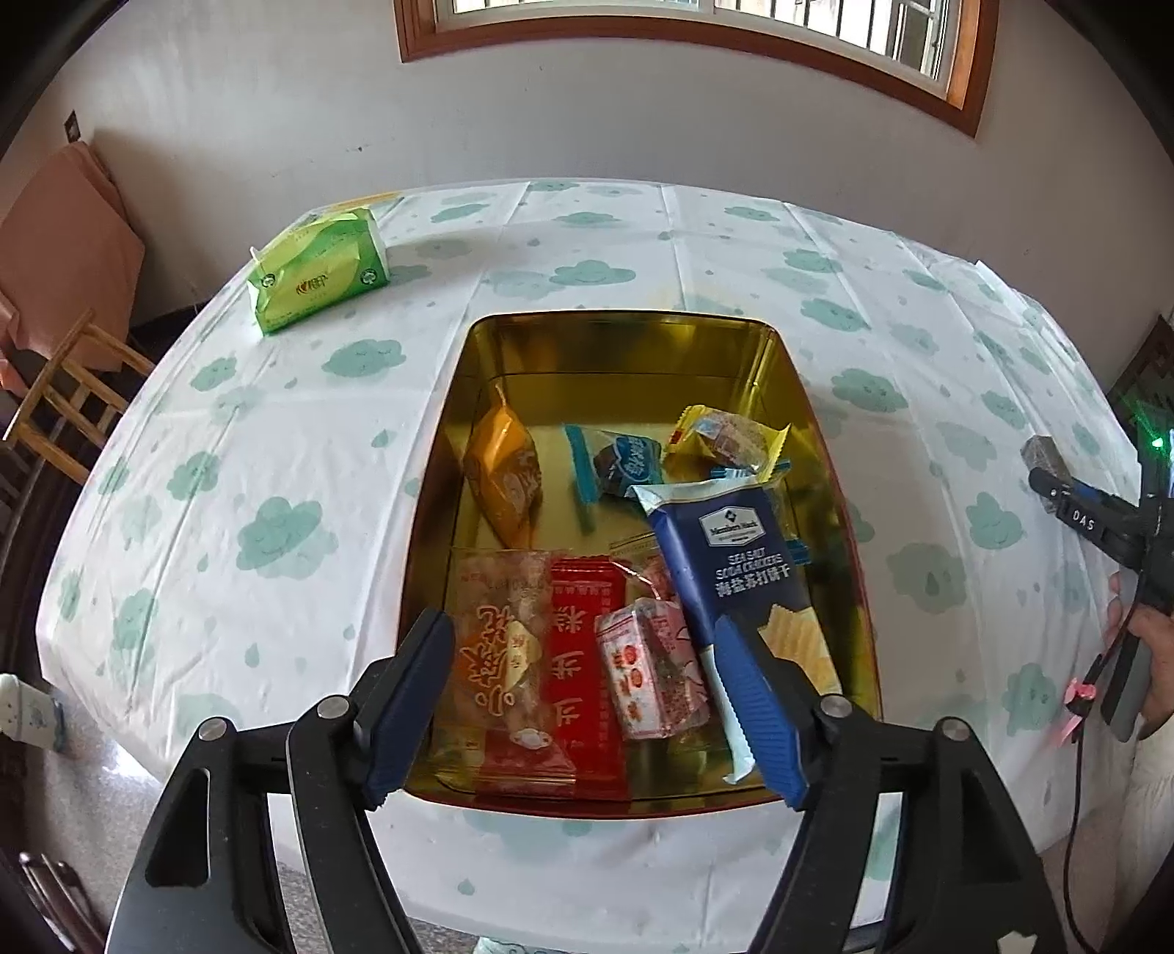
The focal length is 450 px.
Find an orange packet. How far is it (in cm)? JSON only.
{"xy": [503, 472], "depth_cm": 19.8}
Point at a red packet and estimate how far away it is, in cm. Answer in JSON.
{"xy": [588, 584], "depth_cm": 19.1}
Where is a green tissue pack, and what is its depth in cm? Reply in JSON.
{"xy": [328, 256], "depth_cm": 30.8}
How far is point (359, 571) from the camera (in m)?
0.210
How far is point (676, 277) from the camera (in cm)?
34.2
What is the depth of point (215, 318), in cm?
36.6
